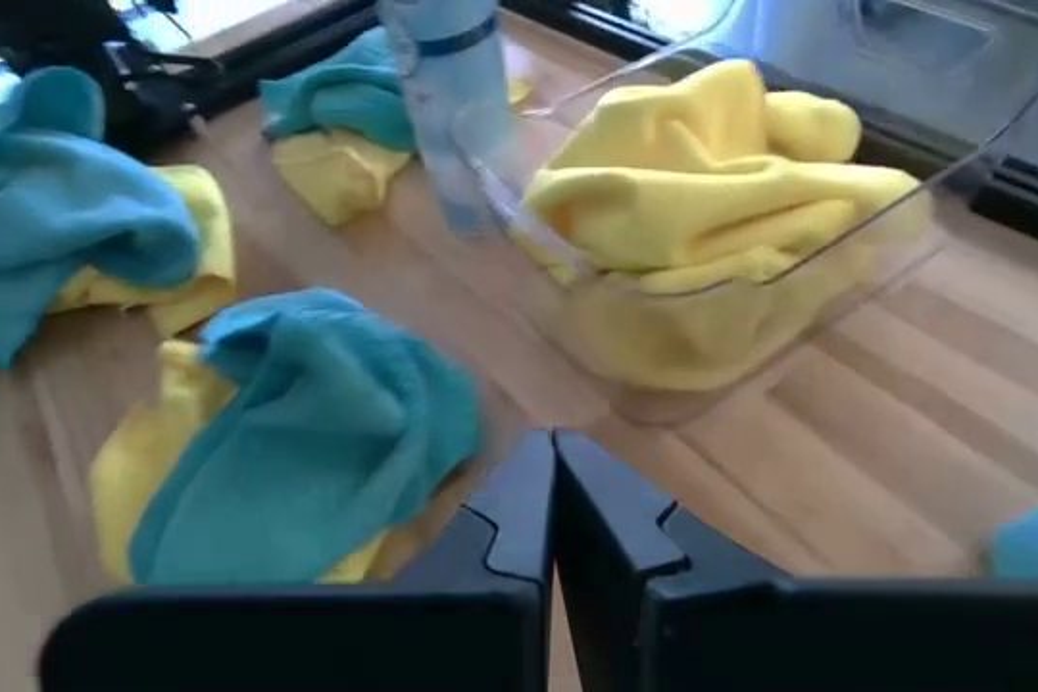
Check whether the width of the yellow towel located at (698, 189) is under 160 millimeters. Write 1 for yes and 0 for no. 0
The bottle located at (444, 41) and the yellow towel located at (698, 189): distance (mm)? 150 millimeters.
